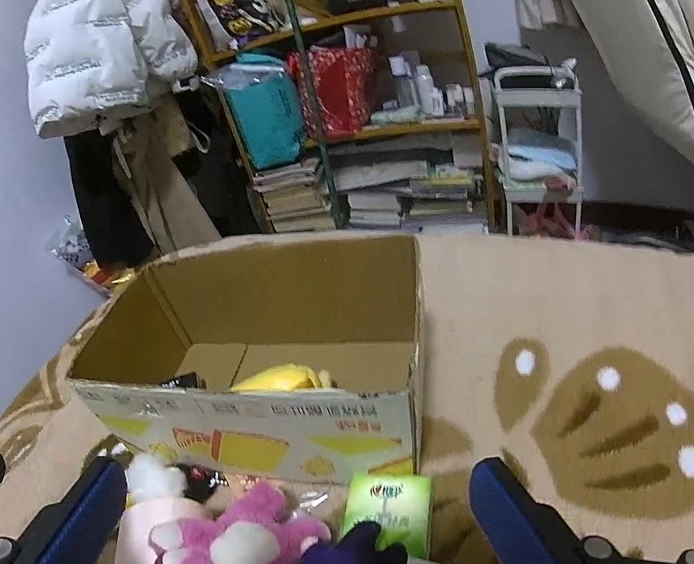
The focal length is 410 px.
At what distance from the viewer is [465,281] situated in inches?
16.99

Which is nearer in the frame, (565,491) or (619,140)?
(565,491)

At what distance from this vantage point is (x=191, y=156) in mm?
1176

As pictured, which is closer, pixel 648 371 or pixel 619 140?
pixel 648 371

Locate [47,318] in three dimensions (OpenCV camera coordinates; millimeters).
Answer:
(-967, 86, 1075)

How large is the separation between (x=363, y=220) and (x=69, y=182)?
98.2 centimetres

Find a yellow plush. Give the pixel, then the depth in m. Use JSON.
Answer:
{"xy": [280, 378], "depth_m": 0.291}

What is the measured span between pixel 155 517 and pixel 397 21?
4.388 ft

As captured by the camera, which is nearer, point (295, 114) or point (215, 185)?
point (295, 114)

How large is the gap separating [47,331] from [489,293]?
4.291 feet

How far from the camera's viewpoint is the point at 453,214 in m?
1.156

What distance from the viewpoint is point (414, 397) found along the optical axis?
0.193 meters

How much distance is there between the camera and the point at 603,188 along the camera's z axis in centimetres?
119.4

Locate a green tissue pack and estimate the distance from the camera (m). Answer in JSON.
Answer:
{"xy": [390, 509], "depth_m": 0.216}

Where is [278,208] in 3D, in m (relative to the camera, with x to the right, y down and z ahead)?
(-0.202, -0.224, 1.216)

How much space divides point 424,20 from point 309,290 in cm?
111.6

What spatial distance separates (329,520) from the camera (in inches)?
9.56

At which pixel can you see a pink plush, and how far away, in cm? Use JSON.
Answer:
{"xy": [226, 557], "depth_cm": 17.5}

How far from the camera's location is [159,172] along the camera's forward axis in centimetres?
110.8

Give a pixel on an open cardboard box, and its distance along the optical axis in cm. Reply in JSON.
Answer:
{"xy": [273, 426], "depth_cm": 22.2}

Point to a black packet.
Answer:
(186, 378)

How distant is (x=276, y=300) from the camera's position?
0.354m
